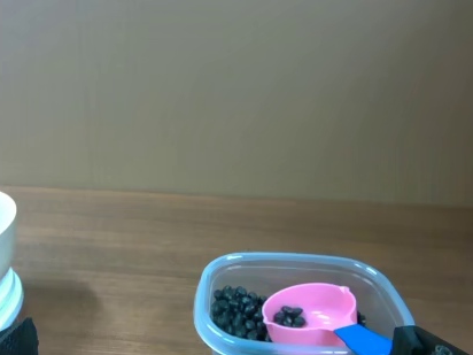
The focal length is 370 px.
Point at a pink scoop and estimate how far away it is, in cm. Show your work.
Pixel: (326, 300)
Edge pixels: (263, 314), (356, 314)
Size in the image = 356 - 263 = 93 px
Real size ~ 7.3 cm
Distance = focal length * real size / size in the image = 370 * 7.3 / 93 = 29.0 cm
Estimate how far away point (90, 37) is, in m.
0.539
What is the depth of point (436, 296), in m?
0.413
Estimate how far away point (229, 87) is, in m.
0.565
